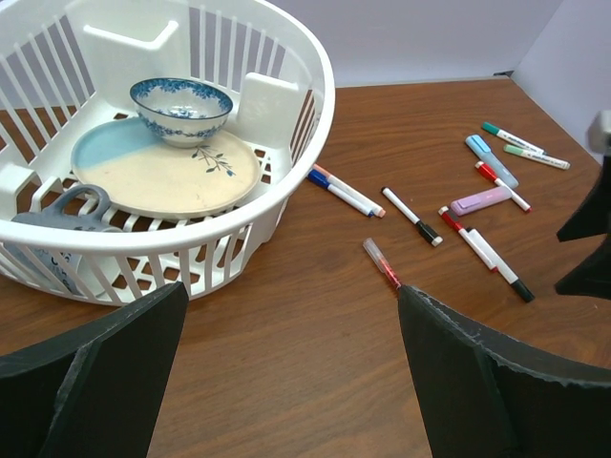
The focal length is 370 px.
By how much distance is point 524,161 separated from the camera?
65.7 centimetres

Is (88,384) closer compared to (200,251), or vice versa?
(88,384)

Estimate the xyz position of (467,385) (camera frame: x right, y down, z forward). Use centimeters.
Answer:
(3.6, 3.5, 8.5)

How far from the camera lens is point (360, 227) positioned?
19.28 inches

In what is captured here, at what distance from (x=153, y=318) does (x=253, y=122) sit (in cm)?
42.6

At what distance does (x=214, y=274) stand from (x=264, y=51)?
309mm

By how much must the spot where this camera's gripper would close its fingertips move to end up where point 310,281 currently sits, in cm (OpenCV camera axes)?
(0.7, 3.2, 28.1)

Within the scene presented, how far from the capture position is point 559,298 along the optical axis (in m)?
0.491

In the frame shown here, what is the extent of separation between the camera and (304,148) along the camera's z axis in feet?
1.329

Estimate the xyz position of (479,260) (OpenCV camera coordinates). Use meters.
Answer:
(0.227, 0.039, 0.500)

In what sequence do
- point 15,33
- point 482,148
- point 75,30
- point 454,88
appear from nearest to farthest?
point 15,33, point 75,30, point 482,148, point 454,88

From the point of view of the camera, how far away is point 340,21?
59.8cm

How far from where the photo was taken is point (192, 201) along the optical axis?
406 millimetres

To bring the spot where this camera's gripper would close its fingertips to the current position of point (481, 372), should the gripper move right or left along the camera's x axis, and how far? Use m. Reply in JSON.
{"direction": "right", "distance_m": 0.044}

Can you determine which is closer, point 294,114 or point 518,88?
point 294,114

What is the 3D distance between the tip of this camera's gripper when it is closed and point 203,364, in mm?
247

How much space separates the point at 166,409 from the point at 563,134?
84.1cm

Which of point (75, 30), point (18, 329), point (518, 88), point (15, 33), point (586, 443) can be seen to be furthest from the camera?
point (518, 88)

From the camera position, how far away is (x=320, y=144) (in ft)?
1.069

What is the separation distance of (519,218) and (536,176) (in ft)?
0.420

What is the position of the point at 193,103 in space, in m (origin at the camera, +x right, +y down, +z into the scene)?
(-0.158, -0.172, 0.496)

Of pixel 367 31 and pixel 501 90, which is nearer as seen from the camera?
pixel 367 31

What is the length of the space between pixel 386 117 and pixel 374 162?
0.122 metres

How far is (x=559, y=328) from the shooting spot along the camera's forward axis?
0.462 metres

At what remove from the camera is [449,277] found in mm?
473

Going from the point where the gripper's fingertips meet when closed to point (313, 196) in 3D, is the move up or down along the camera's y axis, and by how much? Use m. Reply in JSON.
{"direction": "up", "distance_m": 0.073}

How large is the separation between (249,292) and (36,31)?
0.353m
